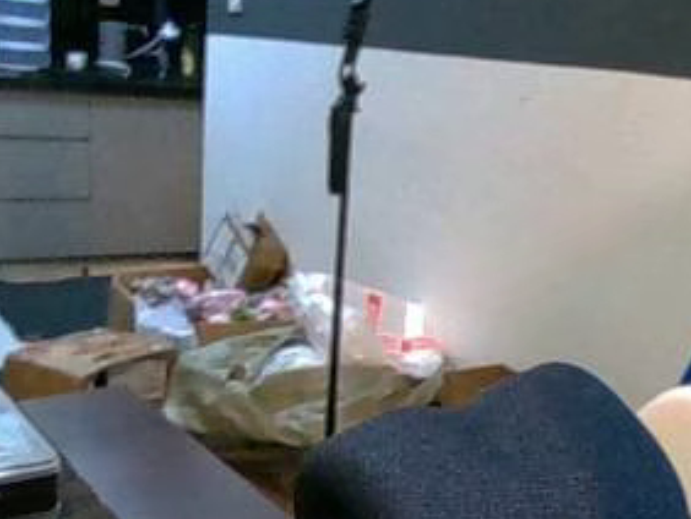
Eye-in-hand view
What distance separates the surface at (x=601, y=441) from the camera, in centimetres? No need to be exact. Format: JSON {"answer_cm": 9}
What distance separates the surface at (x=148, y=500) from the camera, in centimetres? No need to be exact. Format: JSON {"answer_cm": 71}
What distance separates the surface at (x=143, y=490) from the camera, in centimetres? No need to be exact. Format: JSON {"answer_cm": 73}
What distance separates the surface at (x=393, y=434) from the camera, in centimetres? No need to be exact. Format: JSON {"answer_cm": 9}
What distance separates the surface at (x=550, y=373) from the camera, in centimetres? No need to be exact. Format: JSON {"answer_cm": 11}
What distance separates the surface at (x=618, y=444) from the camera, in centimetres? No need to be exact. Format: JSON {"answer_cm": 9}
